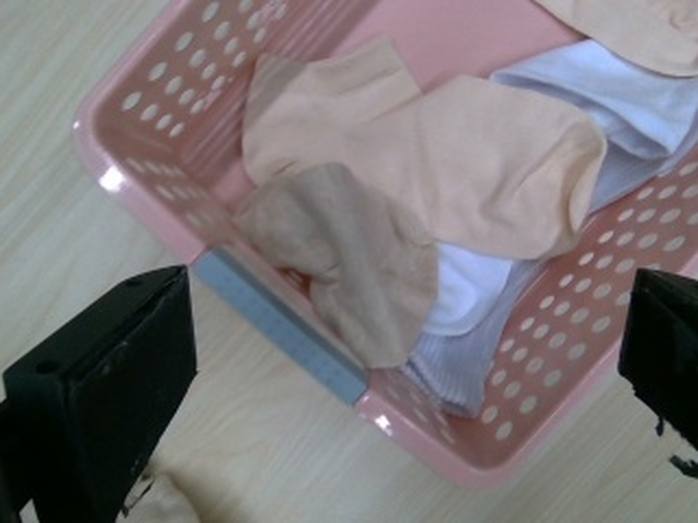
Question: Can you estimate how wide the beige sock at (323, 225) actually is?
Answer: About 3.4 inches.

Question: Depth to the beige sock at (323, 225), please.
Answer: Depth: 7.6 inches.

